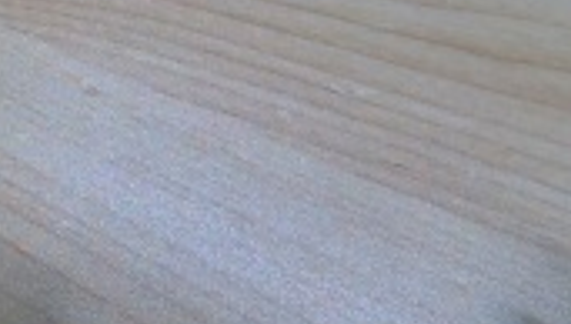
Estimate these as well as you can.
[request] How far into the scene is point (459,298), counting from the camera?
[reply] 10.7 centimetres
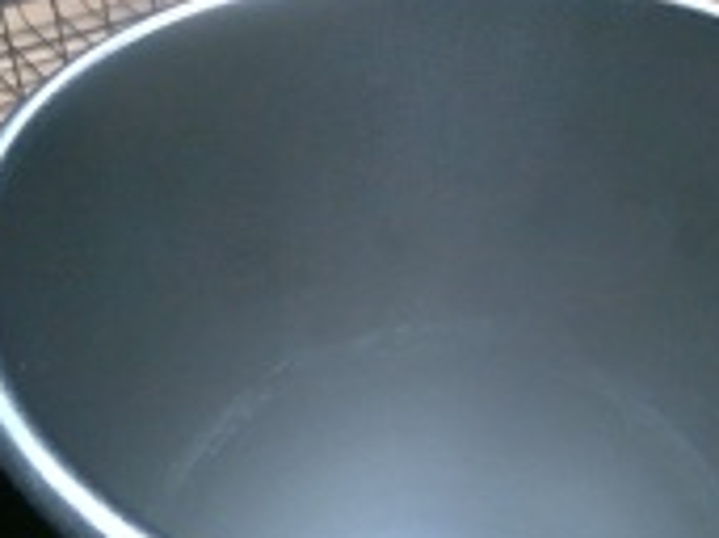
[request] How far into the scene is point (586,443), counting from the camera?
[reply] 11.9 centimetres
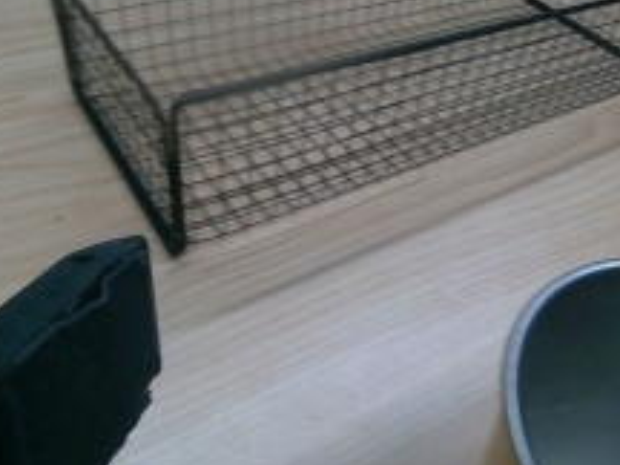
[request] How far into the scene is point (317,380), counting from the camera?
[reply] 24.1 centimetres
